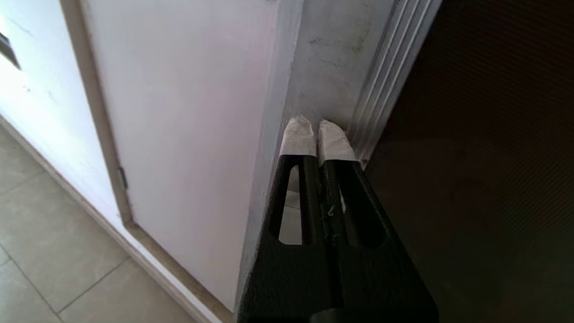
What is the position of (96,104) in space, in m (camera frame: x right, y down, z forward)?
(-0.460, -0.139, 0.878)

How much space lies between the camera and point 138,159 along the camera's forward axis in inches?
36.98

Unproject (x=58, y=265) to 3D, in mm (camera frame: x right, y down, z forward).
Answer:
(-835, 379, 1346)

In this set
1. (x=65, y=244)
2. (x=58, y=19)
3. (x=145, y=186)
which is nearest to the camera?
(x=58, y=19)

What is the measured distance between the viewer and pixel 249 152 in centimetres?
61.7

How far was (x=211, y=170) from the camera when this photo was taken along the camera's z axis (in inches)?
28.70

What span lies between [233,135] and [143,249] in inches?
32.85

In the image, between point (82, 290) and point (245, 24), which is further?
point (82, 290)

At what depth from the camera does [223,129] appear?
62.6cm

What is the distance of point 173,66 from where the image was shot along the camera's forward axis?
611 mm

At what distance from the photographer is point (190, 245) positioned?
104.3 cm

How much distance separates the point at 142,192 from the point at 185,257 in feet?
0.778

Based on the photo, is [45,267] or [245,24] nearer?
[245,24]

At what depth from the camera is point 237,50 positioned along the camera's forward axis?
498 millimetres

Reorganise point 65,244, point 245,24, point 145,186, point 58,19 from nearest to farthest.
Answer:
point 245,24 → point 58,19 → point 145,186 → point 65,244

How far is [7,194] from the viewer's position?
1504mm

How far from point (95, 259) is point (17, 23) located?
2.864 ft

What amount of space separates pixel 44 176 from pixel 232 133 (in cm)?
136.1

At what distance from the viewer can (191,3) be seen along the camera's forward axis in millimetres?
500

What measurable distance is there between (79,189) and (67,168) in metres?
0.100

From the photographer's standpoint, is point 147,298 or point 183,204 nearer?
point 183,204

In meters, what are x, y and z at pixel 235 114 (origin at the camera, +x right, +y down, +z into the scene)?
(-0.081, -0.075, 0.583)

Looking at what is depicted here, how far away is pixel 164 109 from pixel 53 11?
0.310 metres
